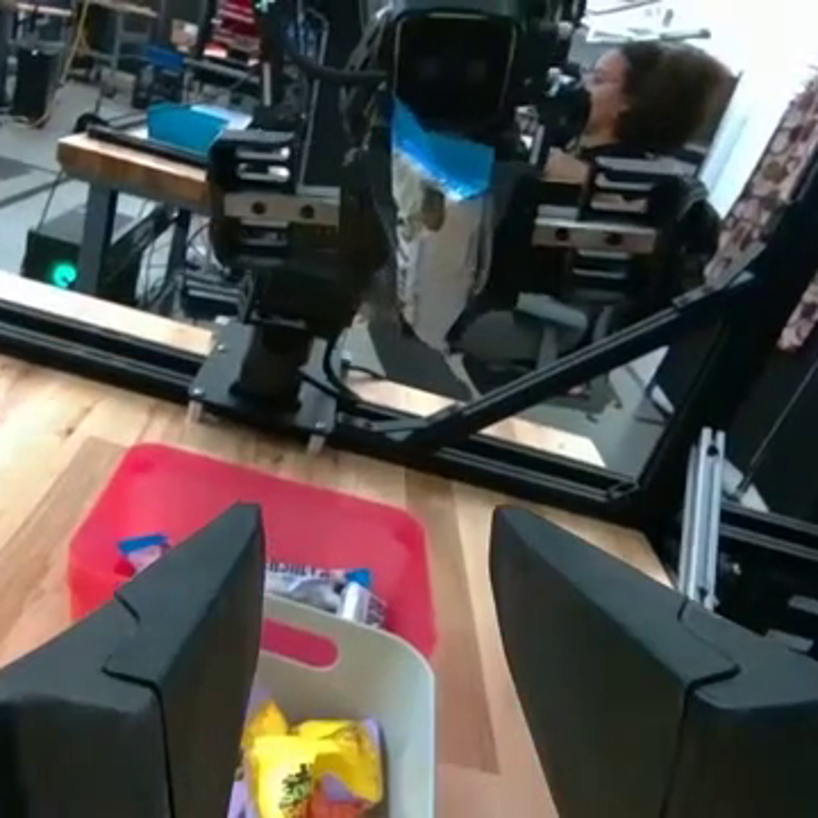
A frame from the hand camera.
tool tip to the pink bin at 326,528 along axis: 310mm
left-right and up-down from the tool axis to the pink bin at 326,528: 6mm to the left; 167mm down
